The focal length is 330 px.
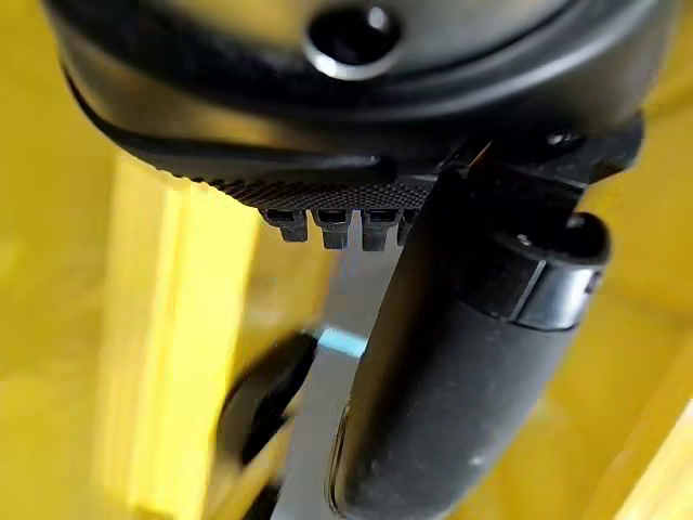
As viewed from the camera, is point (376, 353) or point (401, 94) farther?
point (376, 353)

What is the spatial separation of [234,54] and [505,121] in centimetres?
4.1

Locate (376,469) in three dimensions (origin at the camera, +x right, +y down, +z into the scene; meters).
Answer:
(0.003, 0.048, 0.081)

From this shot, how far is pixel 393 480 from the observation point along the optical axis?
0.08m

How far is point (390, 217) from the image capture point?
0.12m

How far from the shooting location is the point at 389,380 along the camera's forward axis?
0.235 feet

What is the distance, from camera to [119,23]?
0.139 ft

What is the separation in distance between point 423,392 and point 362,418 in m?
0.02

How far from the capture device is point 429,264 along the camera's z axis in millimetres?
61

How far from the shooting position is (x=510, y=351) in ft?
0.19

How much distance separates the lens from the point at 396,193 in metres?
0.08

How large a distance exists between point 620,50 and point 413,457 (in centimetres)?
8.2

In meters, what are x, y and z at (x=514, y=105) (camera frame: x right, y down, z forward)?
(0.023, -0.025, 0.049)

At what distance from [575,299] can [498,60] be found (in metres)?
0.04

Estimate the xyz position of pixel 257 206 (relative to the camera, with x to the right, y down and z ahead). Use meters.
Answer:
(-0.031, -0.019, 0.097)

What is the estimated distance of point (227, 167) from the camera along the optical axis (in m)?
0.07

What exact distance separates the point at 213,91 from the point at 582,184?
0.202 ft

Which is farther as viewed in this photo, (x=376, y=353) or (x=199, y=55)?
(x=376, y=353)

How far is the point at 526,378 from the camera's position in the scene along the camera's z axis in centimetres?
6.2

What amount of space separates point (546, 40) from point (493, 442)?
7.1 cm
